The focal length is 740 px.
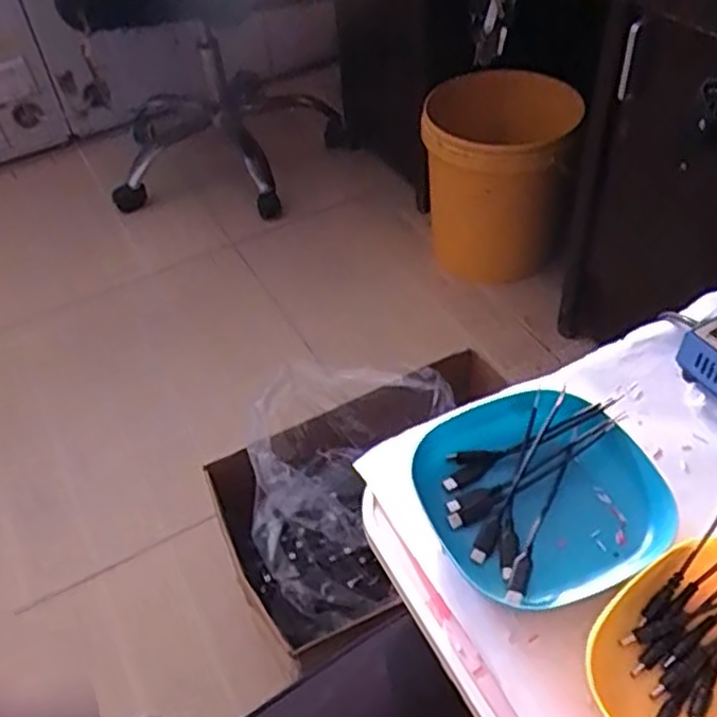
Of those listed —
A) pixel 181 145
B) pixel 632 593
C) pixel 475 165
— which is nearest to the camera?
pixel 632 593

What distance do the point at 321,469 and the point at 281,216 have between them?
0.835 m

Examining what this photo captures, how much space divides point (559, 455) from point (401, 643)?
0.505 ft

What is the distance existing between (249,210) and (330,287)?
9.78 inches

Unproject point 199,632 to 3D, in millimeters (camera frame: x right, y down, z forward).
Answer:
(-220, 380, 1021)

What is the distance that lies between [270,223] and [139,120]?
1.840 feet

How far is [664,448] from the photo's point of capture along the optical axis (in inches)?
19.31

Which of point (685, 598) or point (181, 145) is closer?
point (685, 598)

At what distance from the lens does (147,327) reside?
152.8 cm

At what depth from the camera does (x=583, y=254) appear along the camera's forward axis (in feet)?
3.966

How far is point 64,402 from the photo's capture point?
1431 mm

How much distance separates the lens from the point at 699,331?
50.9 cm

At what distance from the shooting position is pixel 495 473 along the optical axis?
18.91 inches

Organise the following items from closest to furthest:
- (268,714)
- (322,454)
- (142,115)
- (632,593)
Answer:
(632,593)
(268,714)
(322,454)
(142,115)

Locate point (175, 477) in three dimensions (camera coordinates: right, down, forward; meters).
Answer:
(-0.287, 0.187, 1.156)

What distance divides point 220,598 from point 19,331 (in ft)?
2.406

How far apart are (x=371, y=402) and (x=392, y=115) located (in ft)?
2.803

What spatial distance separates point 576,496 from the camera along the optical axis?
1.518 ft

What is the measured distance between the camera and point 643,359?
0.550 metres

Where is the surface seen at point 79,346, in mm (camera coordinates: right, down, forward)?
(-565, -25, 1487)

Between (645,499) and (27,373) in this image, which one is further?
(27,373)

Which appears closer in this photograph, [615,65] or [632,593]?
[632,593]

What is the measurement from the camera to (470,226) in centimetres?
136.2
